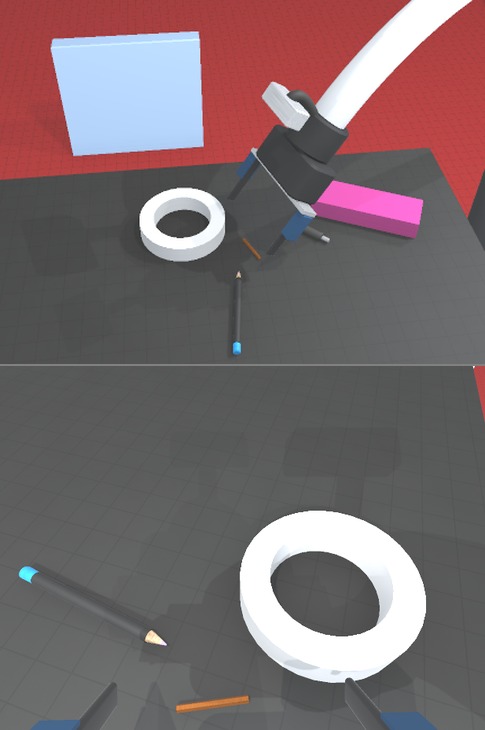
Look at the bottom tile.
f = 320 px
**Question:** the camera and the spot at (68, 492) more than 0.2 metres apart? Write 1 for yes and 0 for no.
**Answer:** 1

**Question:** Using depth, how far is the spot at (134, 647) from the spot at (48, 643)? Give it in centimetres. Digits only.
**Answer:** 5.4

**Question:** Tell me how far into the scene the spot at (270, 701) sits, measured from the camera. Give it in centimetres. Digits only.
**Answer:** 18.1

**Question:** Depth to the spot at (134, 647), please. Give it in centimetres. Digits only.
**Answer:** 19.8

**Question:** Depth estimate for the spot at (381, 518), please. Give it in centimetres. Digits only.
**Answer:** 26.3

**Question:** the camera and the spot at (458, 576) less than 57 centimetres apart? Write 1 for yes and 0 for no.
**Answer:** 1

